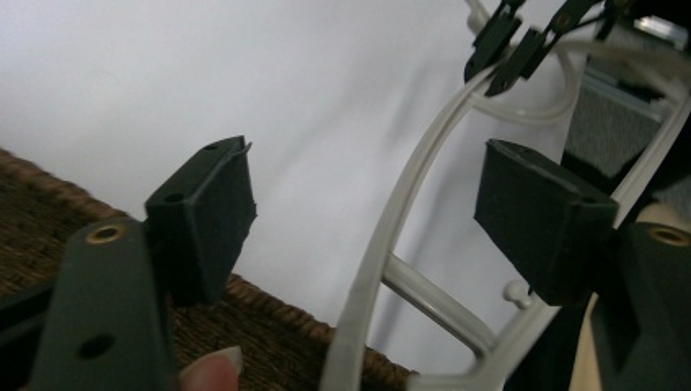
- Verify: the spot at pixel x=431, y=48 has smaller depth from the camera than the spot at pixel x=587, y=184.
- no
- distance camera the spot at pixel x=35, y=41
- 28.3 centimeters
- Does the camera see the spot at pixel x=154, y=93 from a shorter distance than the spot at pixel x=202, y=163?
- no
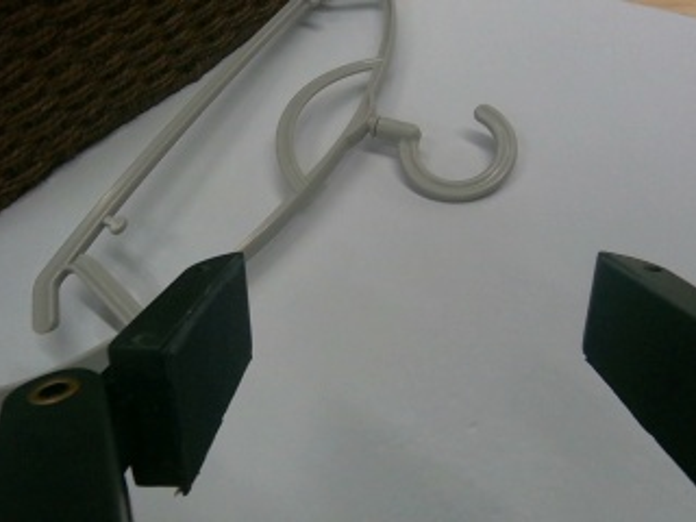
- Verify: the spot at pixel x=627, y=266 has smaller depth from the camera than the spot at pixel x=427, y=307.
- yes
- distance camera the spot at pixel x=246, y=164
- 28.9 centimeters
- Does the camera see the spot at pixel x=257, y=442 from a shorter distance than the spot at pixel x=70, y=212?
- yes
